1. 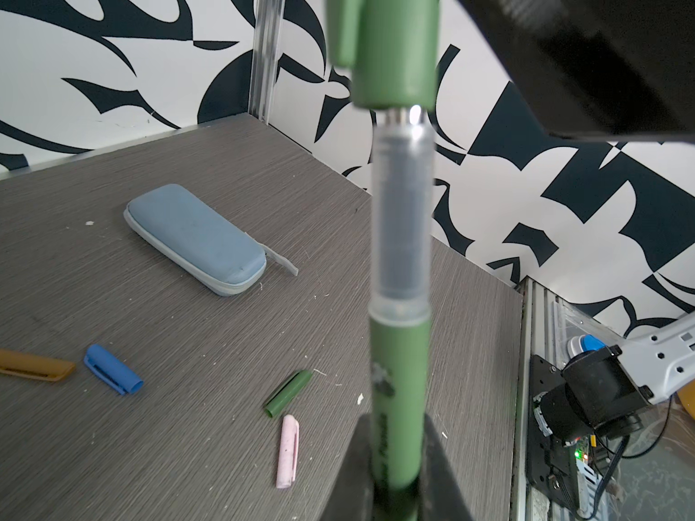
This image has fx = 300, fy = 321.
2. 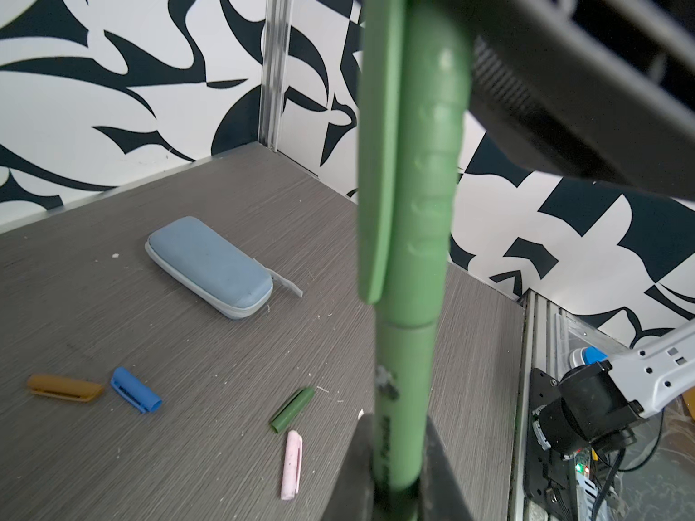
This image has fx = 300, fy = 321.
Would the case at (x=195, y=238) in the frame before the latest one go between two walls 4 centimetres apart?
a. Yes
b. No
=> b.
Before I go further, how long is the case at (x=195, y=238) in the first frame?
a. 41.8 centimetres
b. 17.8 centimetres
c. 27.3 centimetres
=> b.
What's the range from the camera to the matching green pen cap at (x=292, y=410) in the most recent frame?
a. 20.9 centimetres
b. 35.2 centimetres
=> b.
